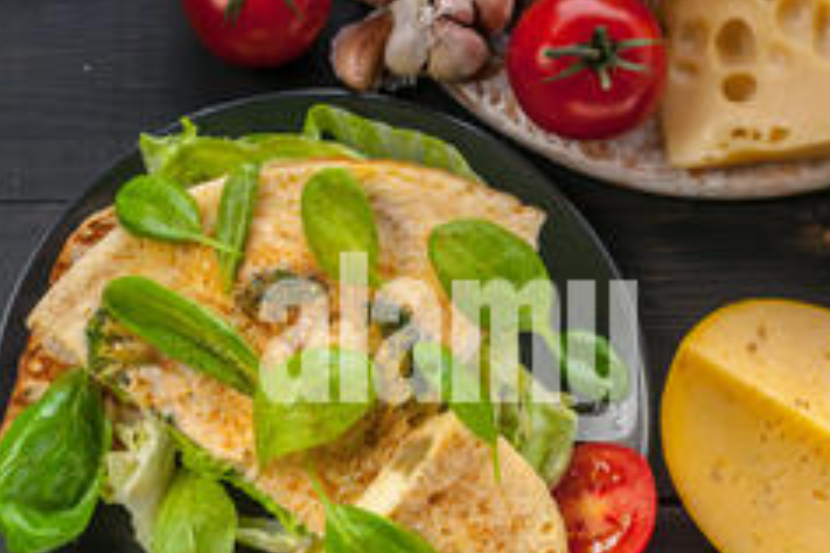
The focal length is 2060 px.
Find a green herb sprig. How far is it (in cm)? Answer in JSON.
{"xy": [534, 302], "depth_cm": 68.7}
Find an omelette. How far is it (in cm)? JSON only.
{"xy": [348, 470], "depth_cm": 70.5}
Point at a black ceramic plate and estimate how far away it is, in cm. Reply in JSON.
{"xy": [113, 540], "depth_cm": 72.5}
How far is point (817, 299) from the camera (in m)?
0.76
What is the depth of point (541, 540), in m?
0.69
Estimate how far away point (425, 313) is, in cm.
68.1
